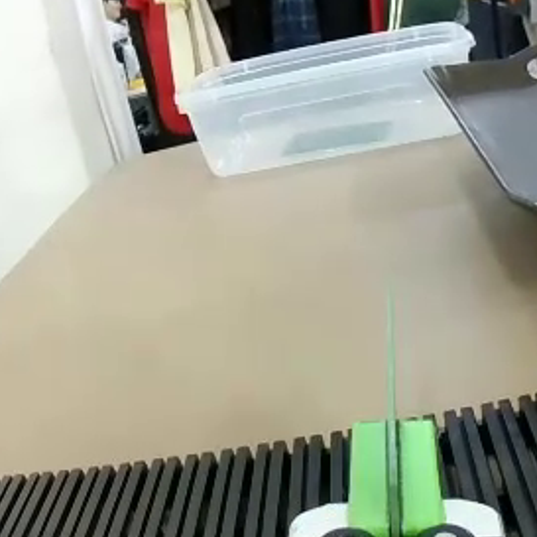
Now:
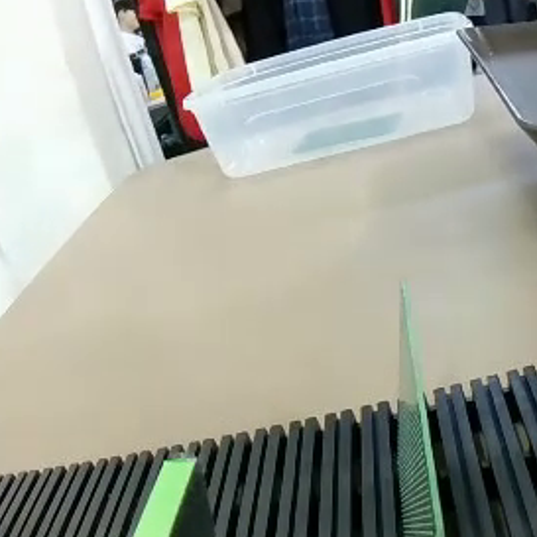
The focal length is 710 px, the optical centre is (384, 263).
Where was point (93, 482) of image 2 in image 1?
[85, 492]
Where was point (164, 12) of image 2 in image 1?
[151, 2]
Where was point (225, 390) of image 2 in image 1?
[218, 398]
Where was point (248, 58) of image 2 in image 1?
[234, 54]
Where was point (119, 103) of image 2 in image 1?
[99, 91]
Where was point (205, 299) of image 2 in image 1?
[194, 301]
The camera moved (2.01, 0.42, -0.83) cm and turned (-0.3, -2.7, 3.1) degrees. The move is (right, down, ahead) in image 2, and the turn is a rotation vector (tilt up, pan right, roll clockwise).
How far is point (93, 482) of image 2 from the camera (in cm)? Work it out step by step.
In image 1: (85, 492)
Lens distortion: too large to triangulate
Estimated depth ≈ 28.8 cm
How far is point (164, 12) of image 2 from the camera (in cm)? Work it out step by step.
In image 1: (151, 2)
Lens distortion: too large to triangulate
Estimated depth ≈ 191.9 cm
